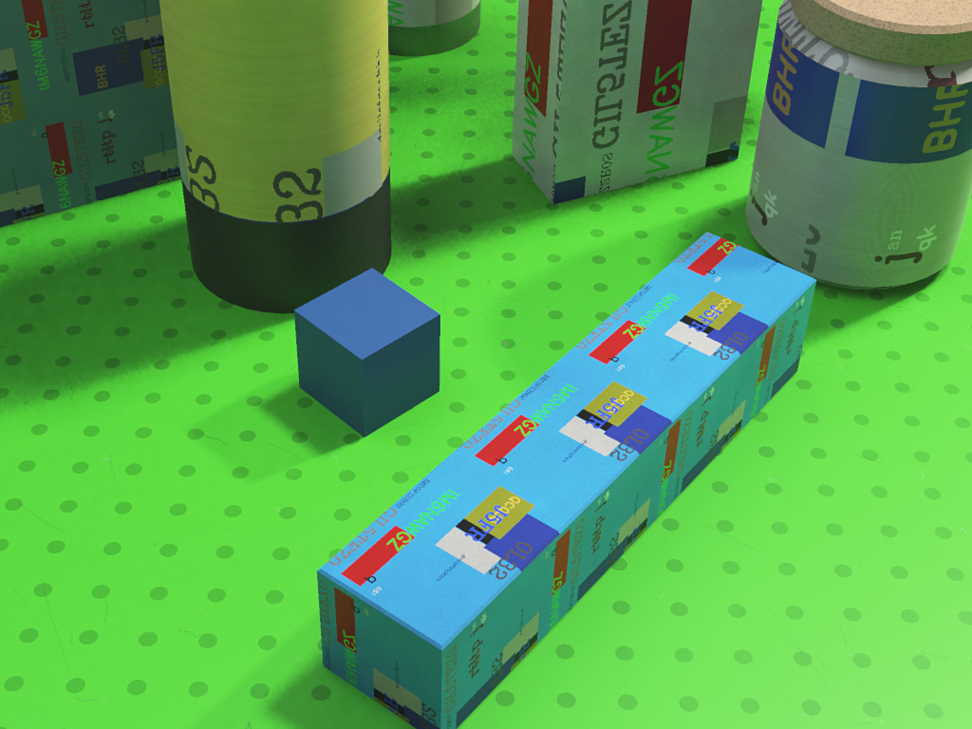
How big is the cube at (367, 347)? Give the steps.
Physical span: about 4.8 cm
Edges: (332, 290), (407, 411)
Span in pixels = sqrt((407 - 332)^2 + (411 - 290)^2) = 142 px
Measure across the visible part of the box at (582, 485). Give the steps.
Physical span: about 5.9 cm
Edges: (502, 409), (637, 538)
Span in pixels = sqrt((637 - 502)^2 + (538 - 409)^2) = 187 px
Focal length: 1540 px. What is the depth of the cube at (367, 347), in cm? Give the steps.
Depth = focal length * physical span / span in pixels = 1540 * 4.8 / 142 = 52.1 cm
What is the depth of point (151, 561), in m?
0.468
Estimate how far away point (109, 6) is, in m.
0.562
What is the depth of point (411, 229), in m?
0.601
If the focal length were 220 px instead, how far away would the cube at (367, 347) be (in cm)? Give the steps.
Depth = focal length * physical span / span in pixels = 220 * 4.8 / 142 = 7.4 cm
